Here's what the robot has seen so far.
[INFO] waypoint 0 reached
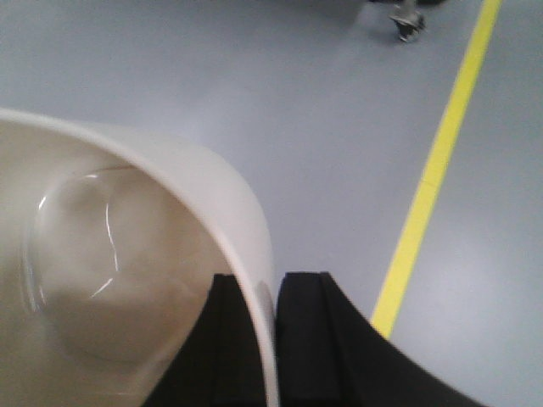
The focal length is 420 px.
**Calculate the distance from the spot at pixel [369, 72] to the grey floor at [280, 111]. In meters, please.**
0.37m

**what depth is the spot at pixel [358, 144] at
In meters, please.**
1.35m

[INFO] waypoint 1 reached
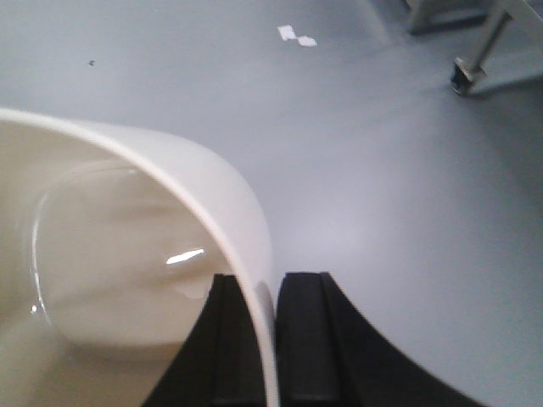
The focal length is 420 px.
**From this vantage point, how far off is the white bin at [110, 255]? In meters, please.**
0.21m

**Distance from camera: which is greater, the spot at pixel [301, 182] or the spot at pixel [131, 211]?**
The spot at pixel [301, 182]

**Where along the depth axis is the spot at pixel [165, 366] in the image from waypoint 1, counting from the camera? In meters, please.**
0.21m

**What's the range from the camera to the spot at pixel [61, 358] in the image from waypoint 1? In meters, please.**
0.20m

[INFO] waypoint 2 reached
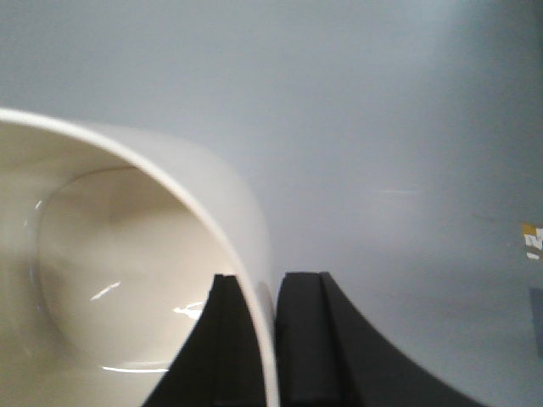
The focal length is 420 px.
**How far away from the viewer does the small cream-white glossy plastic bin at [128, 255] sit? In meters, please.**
0.16m

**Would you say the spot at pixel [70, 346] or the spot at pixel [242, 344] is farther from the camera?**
The spot at pixel [70, 346]

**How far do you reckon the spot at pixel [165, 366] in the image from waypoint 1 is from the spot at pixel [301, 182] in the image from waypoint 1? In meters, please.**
1.12m

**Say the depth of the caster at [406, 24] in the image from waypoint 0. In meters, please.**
1.49m

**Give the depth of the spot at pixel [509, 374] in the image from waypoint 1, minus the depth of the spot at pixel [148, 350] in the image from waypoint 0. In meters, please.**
0.82m

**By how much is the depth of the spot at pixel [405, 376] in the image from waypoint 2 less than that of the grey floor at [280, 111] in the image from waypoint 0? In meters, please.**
1.35m

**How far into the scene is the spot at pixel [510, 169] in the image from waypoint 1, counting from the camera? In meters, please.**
1.32m

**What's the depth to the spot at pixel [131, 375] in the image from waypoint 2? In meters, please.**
0.15m

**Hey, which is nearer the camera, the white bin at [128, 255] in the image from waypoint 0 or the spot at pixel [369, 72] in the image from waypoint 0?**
The white bin at [128, 255] in the image from waypoint 0

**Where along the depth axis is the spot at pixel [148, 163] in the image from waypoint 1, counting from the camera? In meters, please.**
0.14m

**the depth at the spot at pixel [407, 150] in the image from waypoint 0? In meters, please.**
1.34m

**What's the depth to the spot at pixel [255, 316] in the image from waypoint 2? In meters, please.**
0.09m

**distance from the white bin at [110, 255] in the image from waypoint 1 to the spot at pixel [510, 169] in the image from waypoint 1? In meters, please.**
1.39m

